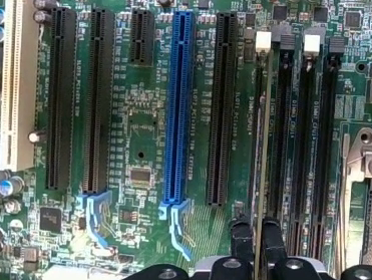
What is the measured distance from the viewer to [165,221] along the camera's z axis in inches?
7.89

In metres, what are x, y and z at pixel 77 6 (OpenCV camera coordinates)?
(-0.054, -0.067, 0.200)

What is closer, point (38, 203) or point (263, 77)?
point (263, 77)

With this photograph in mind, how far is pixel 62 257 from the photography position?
0.215 meters

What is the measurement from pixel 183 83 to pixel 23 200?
108 mm

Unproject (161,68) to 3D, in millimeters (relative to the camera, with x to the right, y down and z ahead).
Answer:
(-12, -35, 194)

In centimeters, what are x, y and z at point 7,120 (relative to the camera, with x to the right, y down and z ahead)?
(-8.5, -0.9, 19.7)

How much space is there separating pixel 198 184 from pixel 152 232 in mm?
34

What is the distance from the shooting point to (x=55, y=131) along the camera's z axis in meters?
0.199

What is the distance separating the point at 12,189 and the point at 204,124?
0.102 m

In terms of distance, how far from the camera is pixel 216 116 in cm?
18.2

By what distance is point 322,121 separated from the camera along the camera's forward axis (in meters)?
0.176

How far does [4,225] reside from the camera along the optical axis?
22.0 centimetres

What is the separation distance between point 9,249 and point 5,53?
103 mm

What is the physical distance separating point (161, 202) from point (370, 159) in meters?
0.098

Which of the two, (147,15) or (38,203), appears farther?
(38,203)

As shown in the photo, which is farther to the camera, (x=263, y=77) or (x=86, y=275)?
(x=86, y=275)

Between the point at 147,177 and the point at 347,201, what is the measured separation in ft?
0.318

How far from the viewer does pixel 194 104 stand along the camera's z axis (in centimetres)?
19.2

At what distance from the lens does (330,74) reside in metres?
0.172

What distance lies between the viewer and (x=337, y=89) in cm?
17.6
